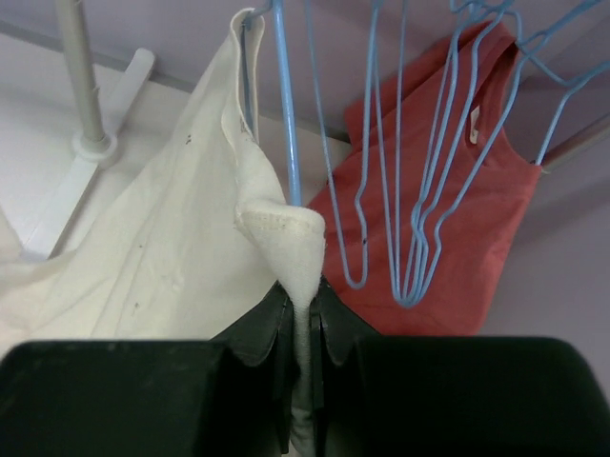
**Question:** Tell me how far into the scene pixel (407, 34) sits, measured from the camera. (in inches) Format: JSON
**Answer:** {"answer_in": 20.4}

**Question:** Which of the two, the red-coral garment located at (467, 219) or pixel (357, 256), is further from the camera? Format: JSON
**Answer:** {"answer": "pixel (357, 256)"}

**Question:** How far back from the lens is pixel (75, 188)? (in inches) Format: JSON
**Answer:** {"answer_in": 19.1}

